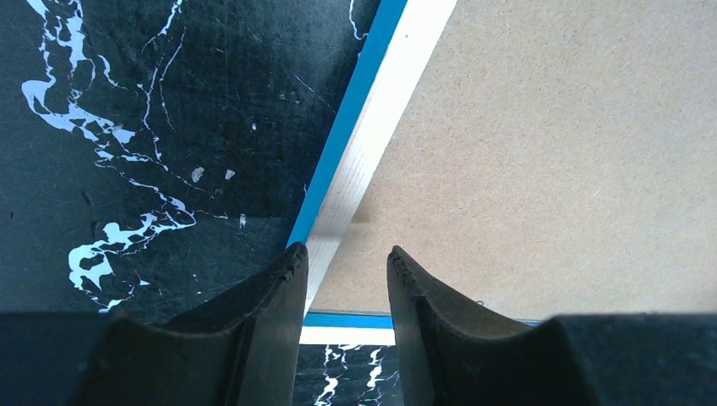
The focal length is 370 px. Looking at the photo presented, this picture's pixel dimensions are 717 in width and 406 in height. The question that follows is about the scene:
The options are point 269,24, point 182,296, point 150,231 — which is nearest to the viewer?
point 269,24

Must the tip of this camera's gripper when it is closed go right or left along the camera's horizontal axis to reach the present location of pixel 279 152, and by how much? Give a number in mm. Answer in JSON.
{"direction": "left", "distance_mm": 26}

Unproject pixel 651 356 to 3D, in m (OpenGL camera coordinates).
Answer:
(0.026, -0.013, -0.031)

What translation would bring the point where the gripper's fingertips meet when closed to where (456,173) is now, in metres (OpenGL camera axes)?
(0.049, 0.032, -0.016)

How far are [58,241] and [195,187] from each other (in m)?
0.059

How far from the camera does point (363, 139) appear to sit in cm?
14.5

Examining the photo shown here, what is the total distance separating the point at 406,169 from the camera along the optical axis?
0.158 metres

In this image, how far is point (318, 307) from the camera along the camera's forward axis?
0.207 metres

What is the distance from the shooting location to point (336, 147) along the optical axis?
14.5 centimetres

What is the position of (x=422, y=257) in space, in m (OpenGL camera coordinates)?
(0.038, -0.027, -0.197)

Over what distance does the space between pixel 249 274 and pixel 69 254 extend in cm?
7.4

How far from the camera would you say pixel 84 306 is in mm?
167

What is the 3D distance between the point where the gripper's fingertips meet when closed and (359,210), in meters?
0.025

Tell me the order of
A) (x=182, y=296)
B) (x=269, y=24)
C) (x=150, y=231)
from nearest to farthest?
1. (x=269, y=24)
2. (x=150, y=231)
3. (x=182, y=296)

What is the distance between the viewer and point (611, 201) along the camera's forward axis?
198 millimetres

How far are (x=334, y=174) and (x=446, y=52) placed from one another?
6.2 cm

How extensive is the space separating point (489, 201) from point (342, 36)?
106mm

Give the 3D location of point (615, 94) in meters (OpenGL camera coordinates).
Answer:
(0.113, 0.048, -0.154)

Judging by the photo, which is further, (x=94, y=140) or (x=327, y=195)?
(x=327, y=195)

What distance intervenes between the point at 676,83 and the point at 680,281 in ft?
0.641

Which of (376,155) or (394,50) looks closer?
(394,50)

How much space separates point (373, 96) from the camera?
135 mm

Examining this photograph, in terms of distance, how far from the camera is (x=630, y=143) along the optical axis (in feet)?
0.570

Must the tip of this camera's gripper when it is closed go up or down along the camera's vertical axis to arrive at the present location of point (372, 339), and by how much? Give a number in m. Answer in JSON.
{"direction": "down", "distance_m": 0.069}

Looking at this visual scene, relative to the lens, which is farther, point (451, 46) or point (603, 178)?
point (603, 178)

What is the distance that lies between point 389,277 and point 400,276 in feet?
0.094

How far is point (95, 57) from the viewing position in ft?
0.357
